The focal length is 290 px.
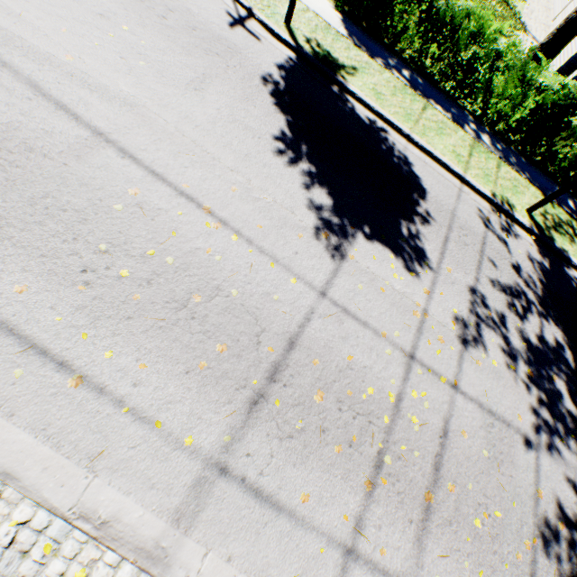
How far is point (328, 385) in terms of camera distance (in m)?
4.02

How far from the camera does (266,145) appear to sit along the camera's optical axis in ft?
18.0

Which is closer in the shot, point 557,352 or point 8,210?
point 8,210

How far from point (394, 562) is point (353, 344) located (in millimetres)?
2601

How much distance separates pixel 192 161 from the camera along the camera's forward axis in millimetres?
4734

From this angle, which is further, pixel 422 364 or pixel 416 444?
pixel 422 364

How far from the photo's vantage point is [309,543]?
321 cm

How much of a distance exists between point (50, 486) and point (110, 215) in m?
3.10

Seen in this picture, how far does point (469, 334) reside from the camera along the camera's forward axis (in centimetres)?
537

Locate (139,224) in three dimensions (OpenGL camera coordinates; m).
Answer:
(-2.07, 0.89, -4.00)

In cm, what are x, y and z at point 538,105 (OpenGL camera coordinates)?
(702, 515, -809)

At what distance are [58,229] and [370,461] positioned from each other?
16.3ft

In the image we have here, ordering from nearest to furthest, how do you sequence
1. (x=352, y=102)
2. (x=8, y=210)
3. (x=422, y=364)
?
(x=8, y=210)
(x=422, y=364)
(x=352, y=102)

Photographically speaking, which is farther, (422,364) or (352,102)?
(352,102)

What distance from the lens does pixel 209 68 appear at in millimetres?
5801

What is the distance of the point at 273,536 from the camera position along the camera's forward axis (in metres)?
3.12

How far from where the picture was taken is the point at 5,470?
8.65 ft

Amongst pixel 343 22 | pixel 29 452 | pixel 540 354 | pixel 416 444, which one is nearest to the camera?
pixel 29 452

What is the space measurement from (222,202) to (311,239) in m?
1.59

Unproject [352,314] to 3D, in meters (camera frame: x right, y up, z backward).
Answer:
(1.04, -0.41, -4.64)

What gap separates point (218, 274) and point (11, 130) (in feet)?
11.1

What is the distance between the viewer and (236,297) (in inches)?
160

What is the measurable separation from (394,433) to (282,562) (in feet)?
6.73
